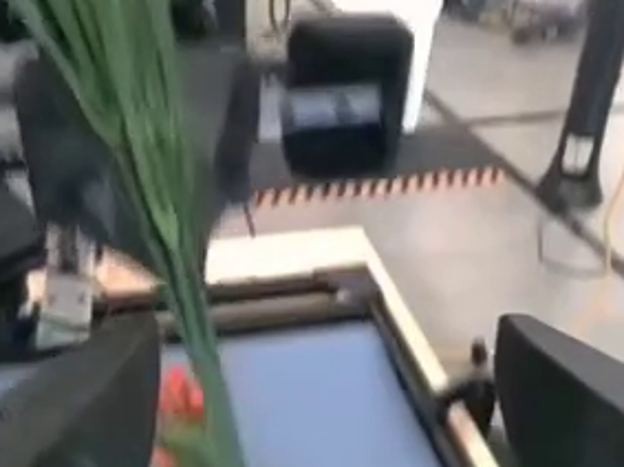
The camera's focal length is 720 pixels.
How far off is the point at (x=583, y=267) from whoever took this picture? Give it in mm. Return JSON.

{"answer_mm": 2394}

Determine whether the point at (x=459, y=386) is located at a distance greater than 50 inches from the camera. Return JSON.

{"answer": false}

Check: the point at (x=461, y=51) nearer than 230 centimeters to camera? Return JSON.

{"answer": false}

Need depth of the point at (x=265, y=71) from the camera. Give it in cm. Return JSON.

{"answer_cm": 21.8}

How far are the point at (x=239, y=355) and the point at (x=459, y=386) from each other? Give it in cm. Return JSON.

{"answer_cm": 20.6}

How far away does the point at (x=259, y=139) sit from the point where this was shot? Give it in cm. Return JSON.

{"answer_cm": 22.8}

